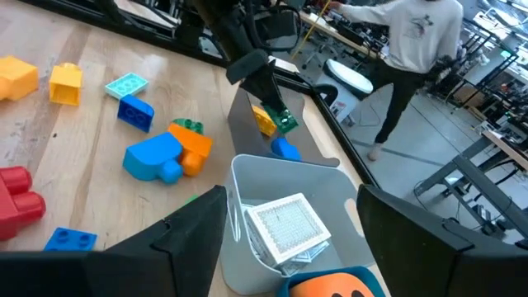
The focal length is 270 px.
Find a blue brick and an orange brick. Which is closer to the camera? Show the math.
Blue brick: pixel (68, 239), depth ≈ 22.4 cm
Orange brick: pixel (19, 73), depth ≈ 30.5 cm
Depths: 22.4 < 30.5
Closer to the camera: blue brick
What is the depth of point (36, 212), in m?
0.227
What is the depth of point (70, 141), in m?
0.310
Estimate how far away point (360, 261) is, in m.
0.341
